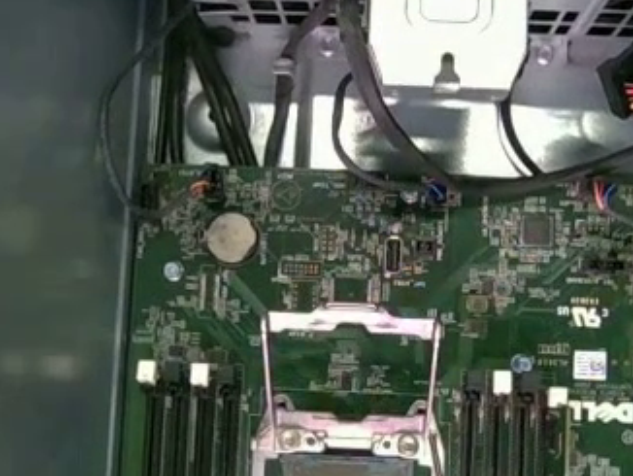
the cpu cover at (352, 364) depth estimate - 0.305 m.
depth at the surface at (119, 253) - 0.308 m.
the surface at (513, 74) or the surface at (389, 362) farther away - The surface at (389, 362).
